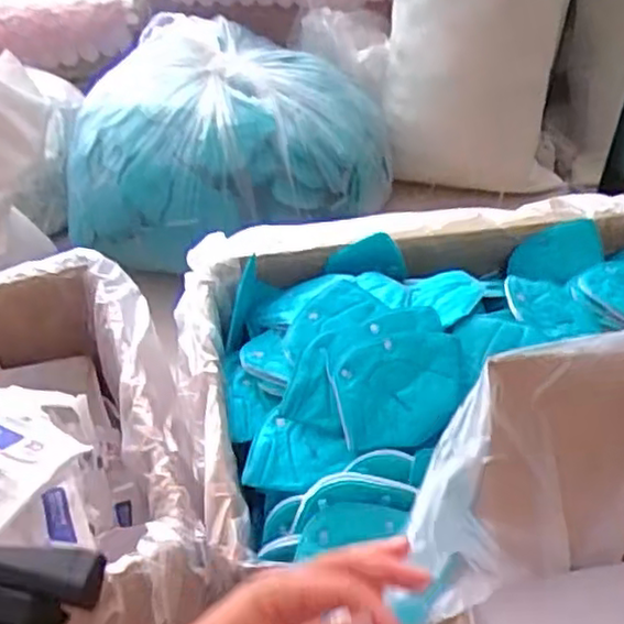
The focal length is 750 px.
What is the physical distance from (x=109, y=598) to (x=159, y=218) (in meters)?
1.085

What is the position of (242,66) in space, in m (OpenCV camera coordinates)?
(-0.142, -0.506, 1.592)

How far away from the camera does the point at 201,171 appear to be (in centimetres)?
159.3

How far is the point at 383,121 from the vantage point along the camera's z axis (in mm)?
1809

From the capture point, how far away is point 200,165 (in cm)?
158.2

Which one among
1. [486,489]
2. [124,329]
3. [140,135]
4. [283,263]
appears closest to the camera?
[486,489]

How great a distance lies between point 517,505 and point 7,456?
0.434 m

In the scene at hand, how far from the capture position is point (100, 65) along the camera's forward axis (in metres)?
1.795

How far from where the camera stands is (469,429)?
0.451m

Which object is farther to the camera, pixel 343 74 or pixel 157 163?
pixel 343 74

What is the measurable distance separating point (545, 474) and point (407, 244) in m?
0.472

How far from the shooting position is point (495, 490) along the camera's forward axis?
492 millimetres

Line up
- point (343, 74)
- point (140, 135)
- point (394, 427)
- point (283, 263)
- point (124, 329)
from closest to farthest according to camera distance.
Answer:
point (394, 427), point (124, 329), point (283, 263), point (140, 135), point (343, 74)

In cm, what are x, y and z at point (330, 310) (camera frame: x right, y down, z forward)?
(1.9, -0.1, 75.3)

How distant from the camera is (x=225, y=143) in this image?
1.573 m

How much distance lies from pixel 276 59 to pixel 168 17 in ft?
0.792

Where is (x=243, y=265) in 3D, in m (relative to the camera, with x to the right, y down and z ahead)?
(-0.078, -0.053, 0.877)

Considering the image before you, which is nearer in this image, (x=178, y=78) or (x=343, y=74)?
(x=178, y=78)

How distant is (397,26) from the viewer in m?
1.791

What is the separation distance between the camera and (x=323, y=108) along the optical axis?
1.633 metres

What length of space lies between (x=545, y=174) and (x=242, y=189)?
912 millimetres

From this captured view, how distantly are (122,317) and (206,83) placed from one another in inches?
34.03

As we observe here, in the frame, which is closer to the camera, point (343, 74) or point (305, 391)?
point (305, 391)
